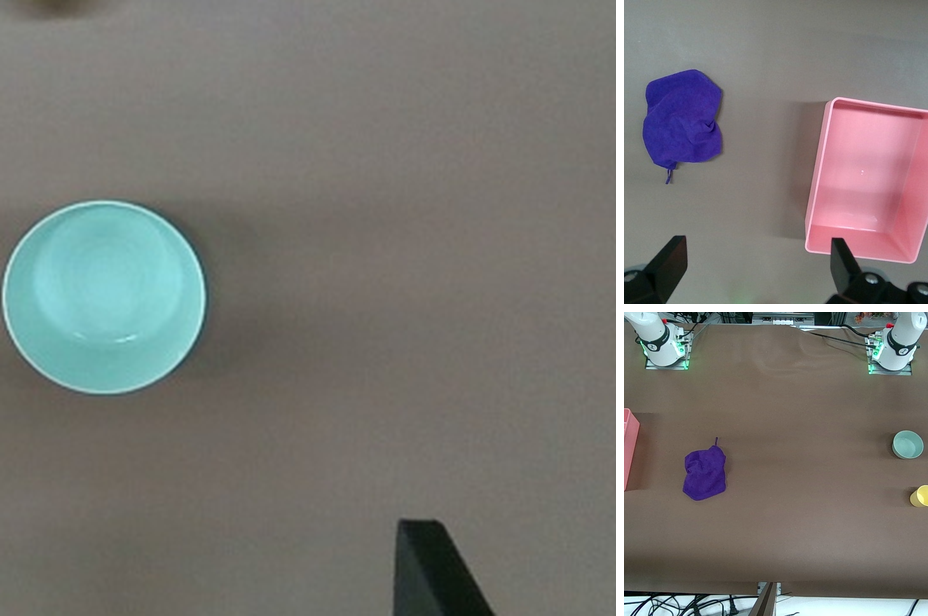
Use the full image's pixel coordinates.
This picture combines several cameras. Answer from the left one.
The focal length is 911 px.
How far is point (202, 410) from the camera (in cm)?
60.1
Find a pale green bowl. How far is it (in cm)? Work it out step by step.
Pixel: (104, 298)
Edges: (3, 298), (205, 298)
Size in pixels = 205 − 3 = 202 px
True size ≈ 12.2 cm
Depth = focal length × true size ÷ size in pixels = 911 × 12.2 ÷ 202 = 55.0 cm
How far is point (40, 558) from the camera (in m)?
0.620
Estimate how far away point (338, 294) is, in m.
0.587
